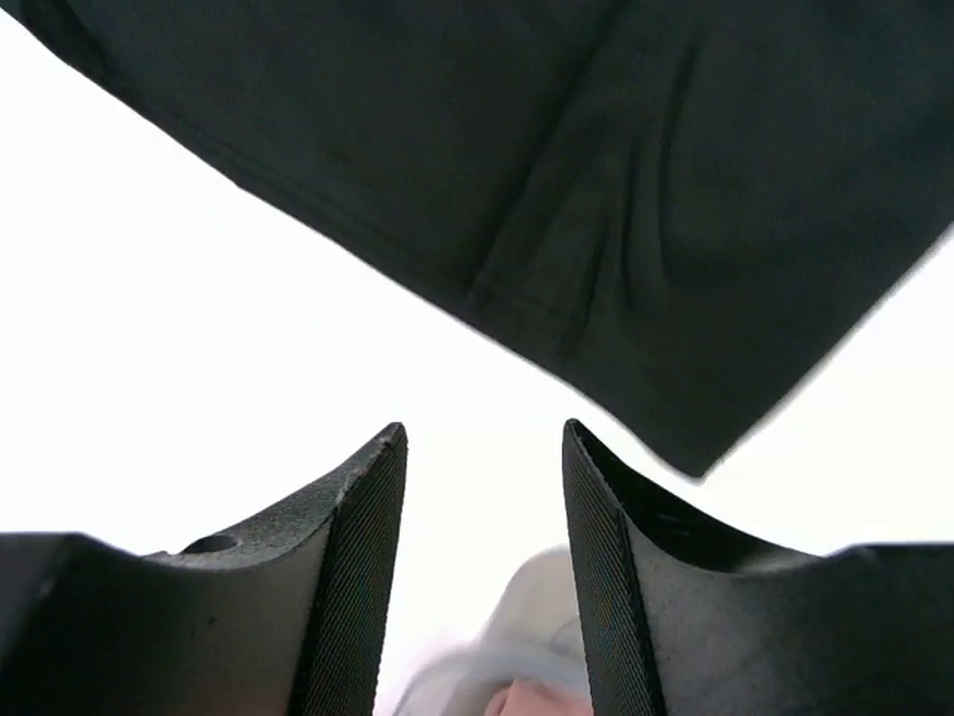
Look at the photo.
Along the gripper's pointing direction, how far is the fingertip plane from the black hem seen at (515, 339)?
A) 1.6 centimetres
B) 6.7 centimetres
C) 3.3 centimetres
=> B
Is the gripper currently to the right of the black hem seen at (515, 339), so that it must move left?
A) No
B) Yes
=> A
